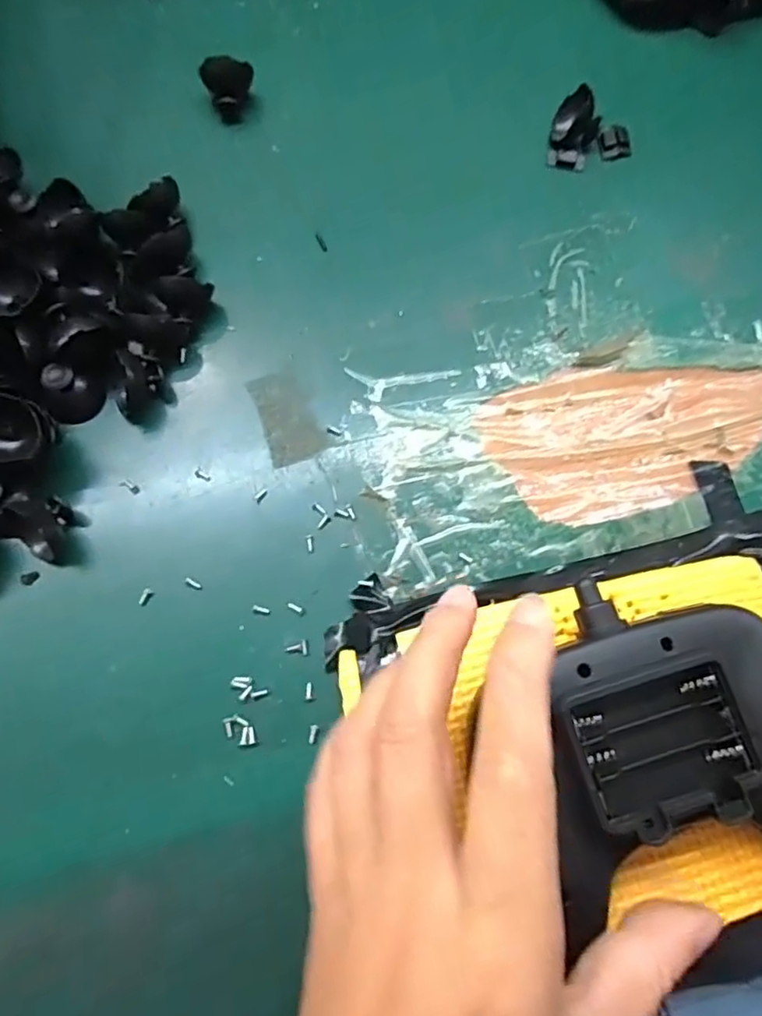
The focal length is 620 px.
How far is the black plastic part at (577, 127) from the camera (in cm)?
31.6
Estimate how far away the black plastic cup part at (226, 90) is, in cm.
31.9
